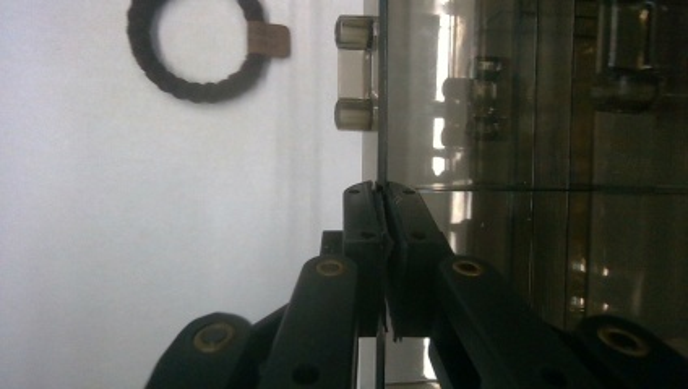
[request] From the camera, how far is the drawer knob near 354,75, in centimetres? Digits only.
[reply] 9.7
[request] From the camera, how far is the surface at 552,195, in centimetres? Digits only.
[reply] 16.4
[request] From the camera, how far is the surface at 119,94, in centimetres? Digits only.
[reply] 15.2
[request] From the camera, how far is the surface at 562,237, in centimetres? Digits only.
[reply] 16.4
